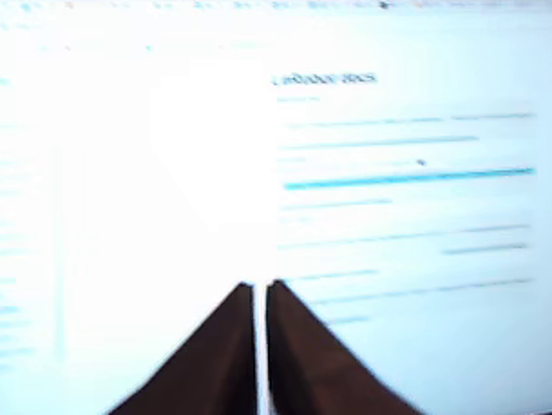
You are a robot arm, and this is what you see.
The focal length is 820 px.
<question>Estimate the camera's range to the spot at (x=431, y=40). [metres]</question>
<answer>I'd say 0.562 metres.</answer>
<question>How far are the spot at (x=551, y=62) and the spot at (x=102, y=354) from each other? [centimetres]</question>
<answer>Just about 37.2 centimetres.</answer>
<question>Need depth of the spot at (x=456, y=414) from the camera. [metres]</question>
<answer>Roughly 0.612 metres from the viewpoint.</answer>
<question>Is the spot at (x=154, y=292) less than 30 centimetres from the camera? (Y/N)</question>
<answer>N.</answer>
